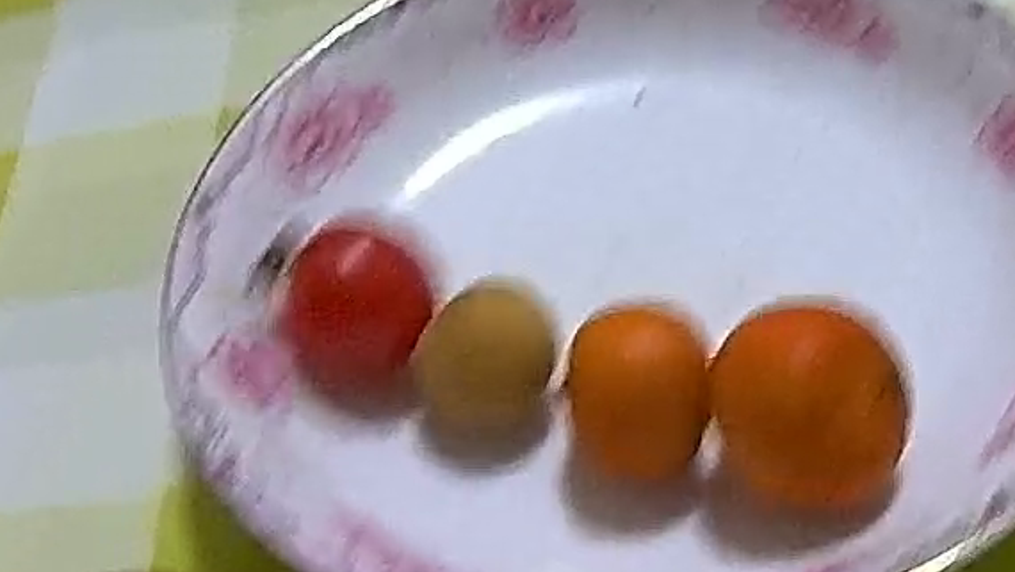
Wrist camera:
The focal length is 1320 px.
Prompt: For my lab report, what is the width of the small tan round fruit at <481, 359>?
Options: 1.4 cm | 4.6 cm | 8.1 cm | 2.6 cm
Response: 2.6 cm

